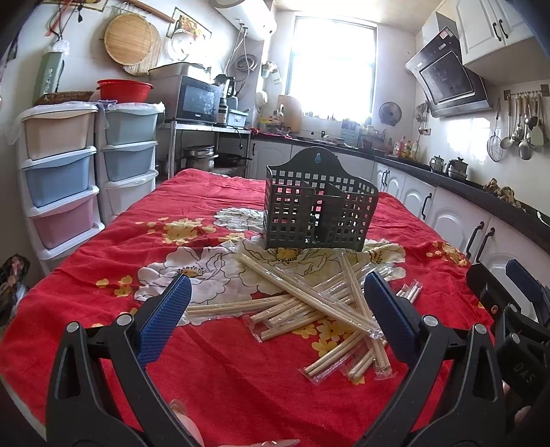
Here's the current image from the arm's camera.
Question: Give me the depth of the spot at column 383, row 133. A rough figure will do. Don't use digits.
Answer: Eighty-four inches.

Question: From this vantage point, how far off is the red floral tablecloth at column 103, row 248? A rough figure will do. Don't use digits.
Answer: Ten inches.

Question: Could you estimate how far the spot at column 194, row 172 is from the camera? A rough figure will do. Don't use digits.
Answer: Twenty-seven inches.

